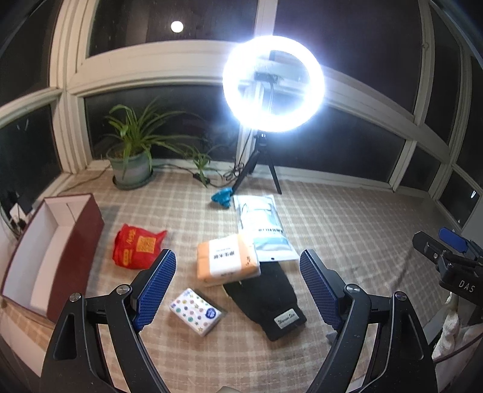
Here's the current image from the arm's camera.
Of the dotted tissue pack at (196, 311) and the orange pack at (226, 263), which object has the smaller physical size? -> The dotted tissue pack.
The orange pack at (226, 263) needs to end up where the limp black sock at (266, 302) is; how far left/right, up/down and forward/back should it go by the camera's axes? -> Right: 6.7 centimeters, down: 7.2 centimeters and back: 1.4 centimeters.
